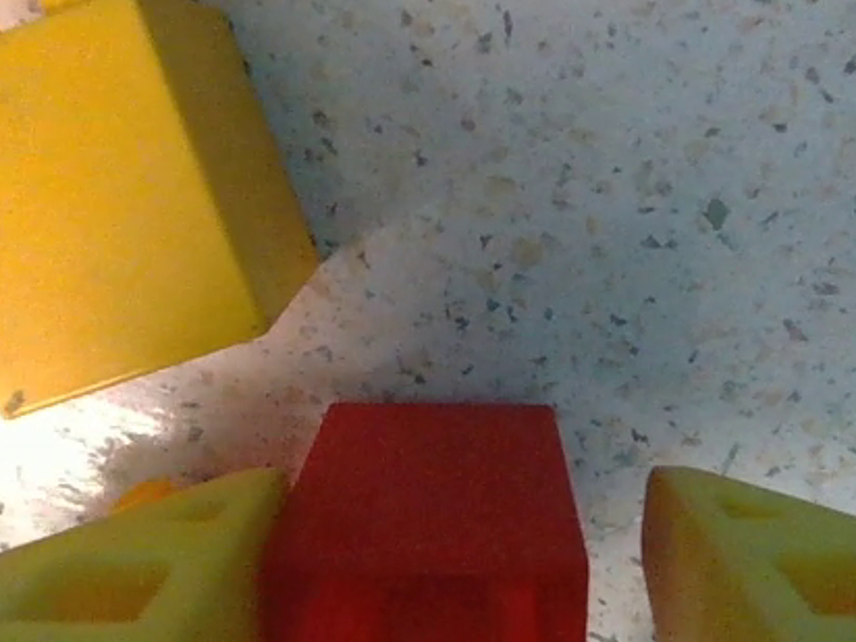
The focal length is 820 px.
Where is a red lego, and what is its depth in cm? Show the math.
Position in the image: (429, 535)
Opposite edges: (262, 550), (584, 550)
Size in the image = 584 - 262 = 322 px
True size ≈ 3.2 cm
Depth = focal length · true size / size in the image = 820 · 3.2 / 322 = 8.1 cm
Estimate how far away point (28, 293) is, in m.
0.09
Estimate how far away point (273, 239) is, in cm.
9.8
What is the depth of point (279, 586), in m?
0.08
